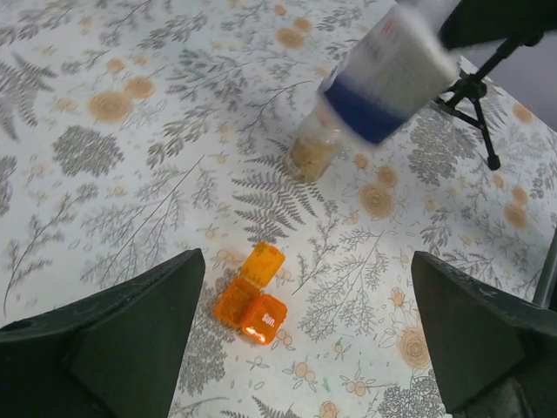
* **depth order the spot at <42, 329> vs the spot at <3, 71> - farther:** the spot at <3, 71>
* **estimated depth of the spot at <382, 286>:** 40.1 cm
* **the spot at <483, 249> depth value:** 45.8 cm
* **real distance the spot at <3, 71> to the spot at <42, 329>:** 43.3 cm
